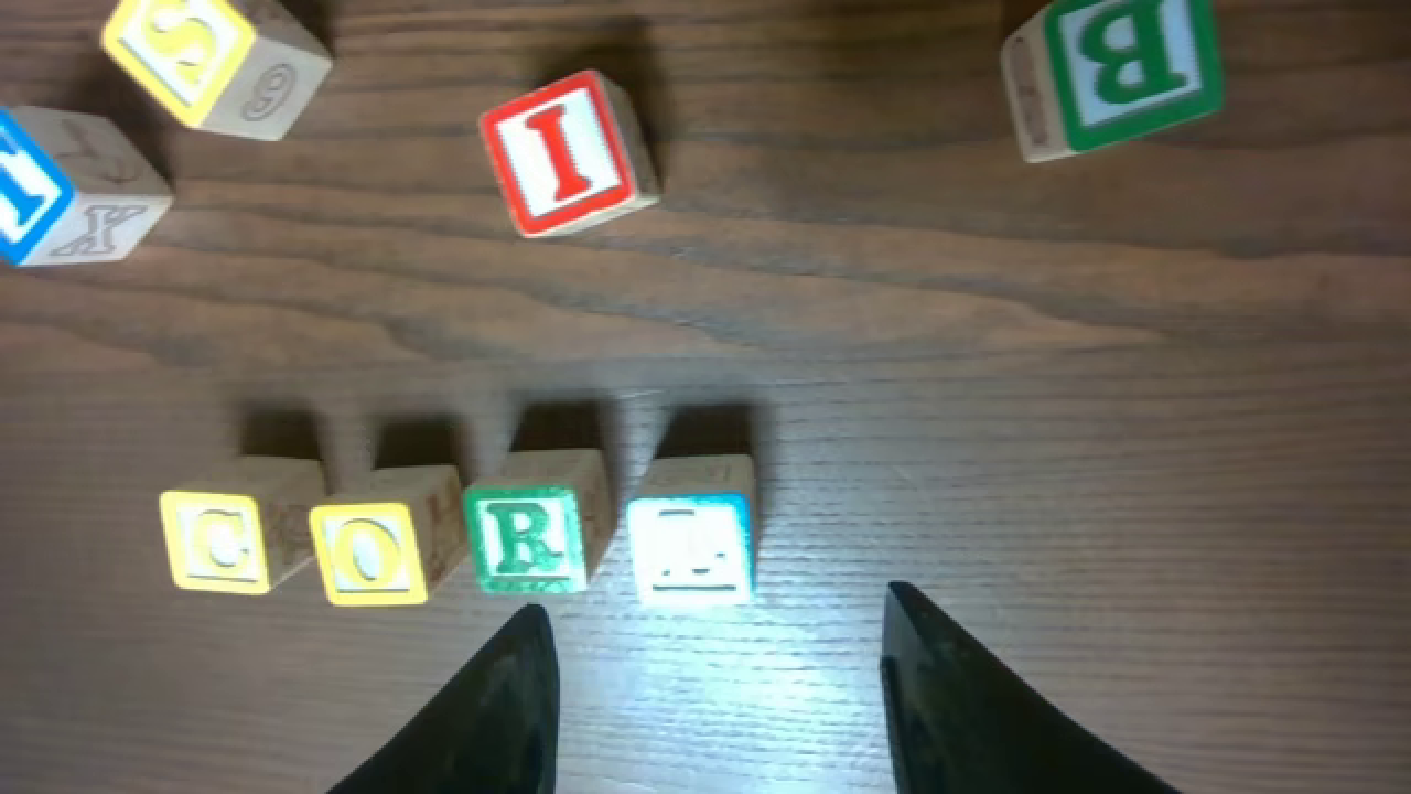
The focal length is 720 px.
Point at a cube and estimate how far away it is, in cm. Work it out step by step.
Location: (569, 157)
Edge pixels: (543, 88), (595, 224)
Size in pixels = √((595 − 543)² + (224 − 88)²) = 146 px
Real size ≈ 3.2 cm
Distance from the camera = focal length × real size / size in pixels = 720 × 3.2 / 146 = 15.8 cm
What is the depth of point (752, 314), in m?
0.19
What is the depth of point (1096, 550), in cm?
19.6
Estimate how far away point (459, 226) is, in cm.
19.9
